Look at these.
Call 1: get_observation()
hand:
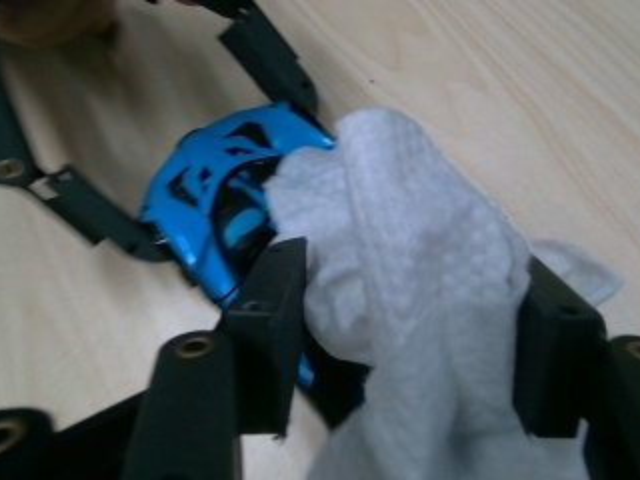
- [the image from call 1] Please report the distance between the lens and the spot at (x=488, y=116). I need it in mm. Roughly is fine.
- 167 mm.
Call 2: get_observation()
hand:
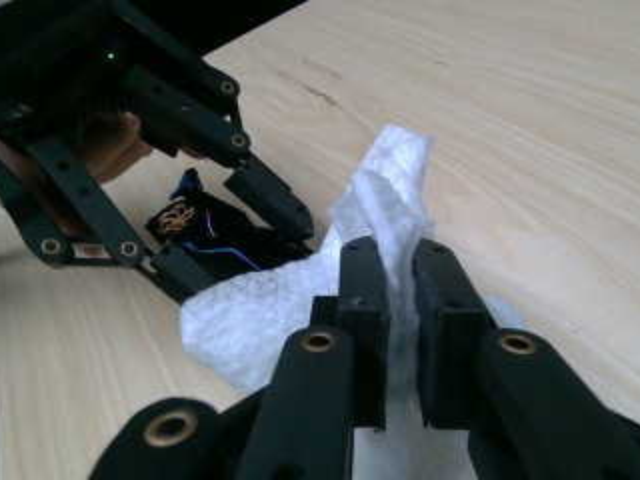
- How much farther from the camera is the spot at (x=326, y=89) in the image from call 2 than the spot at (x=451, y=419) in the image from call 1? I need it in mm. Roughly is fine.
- 258 mm.
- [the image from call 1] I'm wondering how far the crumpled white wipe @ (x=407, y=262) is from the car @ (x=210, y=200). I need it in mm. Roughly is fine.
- 77 mm.
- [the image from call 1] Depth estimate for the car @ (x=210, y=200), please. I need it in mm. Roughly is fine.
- 136 mm.
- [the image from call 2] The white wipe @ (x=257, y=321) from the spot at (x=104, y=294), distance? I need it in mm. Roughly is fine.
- 171 mm.
